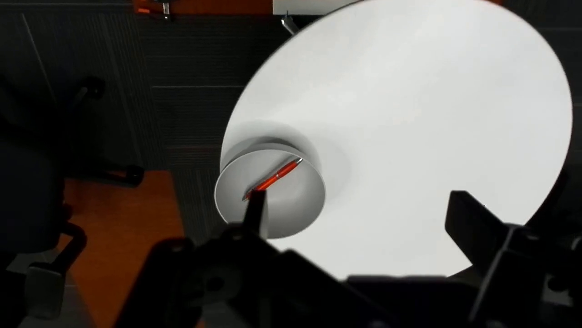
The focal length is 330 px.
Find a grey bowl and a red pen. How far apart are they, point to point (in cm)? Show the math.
Grey bowl: at (296, 194), depth ≈ 57.6 cm
Red pen: at (289, 166), depth ≈ 51.5 cm
Difference across the image ≈ 4.9 cm
Depth difference = 57.6 − 51.5 = 6.1 cm
Straight-line distance = √(difference across the image² + depth difference²) = √(4.9² + 6.1²) = 7.8 cm
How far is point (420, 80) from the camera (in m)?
0.51
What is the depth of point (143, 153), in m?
1.38
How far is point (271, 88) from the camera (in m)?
0.49
